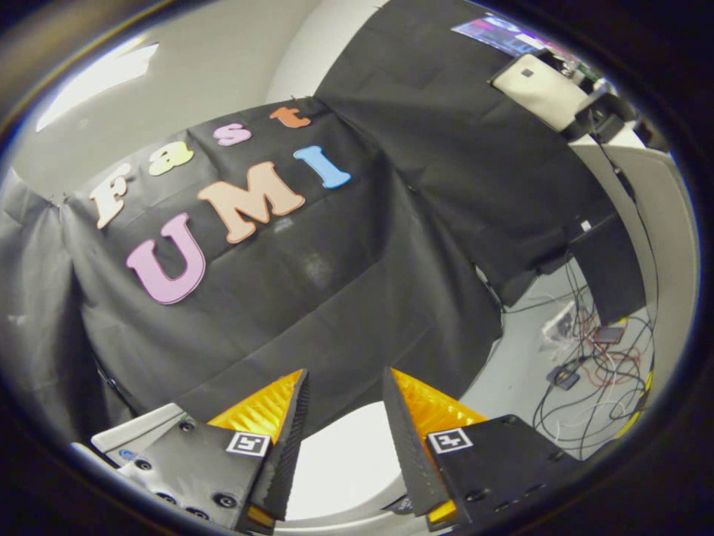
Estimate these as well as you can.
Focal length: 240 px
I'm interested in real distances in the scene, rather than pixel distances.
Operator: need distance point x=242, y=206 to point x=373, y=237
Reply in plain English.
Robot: Around 535 mm, point to point.
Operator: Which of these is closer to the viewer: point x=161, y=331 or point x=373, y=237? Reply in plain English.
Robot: That would be point x=161, y=331.
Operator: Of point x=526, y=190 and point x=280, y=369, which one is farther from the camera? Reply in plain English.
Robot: Point x=526, y=190, by depth.
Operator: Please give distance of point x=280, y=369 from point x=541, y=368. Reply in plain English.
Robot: About 891 mm apart.
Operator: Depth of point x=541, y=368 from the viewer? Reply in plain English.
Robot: Somewhere near 590 mm.
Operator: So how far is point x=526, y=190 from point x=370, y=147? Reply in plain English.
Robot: About 824 mm.
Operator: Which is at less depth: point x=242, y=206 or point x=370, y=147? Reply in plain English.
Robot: Looks like point x=242, y=206.
